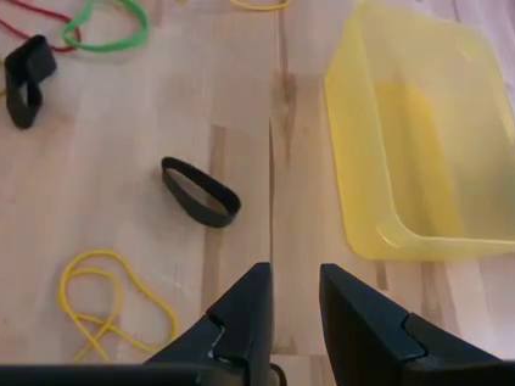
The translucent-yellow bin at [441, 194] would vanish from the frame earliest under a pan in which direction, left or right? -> left
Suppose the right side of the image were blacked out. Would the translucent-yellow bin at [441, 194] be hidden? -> yes
